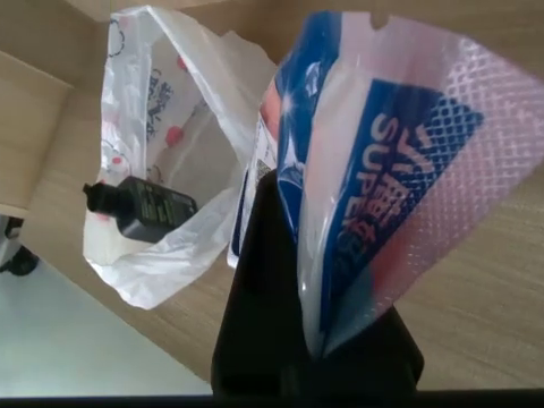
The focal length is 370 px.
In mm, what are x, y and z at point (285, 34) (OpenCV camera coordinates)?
(16, -213, 464)

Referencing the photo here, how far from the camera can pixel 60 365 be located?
5.681 ft

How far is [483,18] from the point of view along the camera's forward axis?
33.9 cm

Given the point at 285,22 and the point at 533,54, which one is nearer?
the point at 533,54

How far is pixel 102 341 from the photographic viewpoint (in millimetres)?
1622

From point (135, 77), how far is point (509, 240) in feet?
1.358

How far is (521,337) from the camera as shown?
0.269 metres

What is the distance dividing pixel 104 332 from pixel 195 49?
1.597 metres

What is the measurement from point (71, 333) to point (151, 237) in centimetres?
169.6

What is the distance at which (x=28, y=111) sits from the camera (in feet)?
2.275

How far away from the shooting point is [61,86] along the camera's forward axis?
2.375 ft

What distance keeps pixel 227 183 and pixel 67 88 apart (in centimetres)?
50.7

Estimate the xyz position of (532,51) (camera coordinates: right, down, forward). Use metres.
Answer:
(0.214, -0.126, 0.312)

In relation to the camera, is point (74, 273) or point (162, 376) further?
point (162, 376)

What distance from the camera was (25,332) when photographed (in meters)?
1.962

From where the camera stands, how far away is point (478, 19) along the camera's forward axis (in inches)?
13.42

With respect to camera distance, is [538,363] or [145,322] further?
[145,322]

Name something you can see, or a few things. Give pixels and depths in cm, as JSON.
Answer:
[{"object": "black pump bottle", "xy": [139, 206], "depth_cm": 38.2}, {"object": "open white plastic shopping bag", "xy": [161, 102], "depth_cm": 47.0}, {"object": "light wooden tabletop", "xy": [541, 282], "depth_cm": 27.1}]
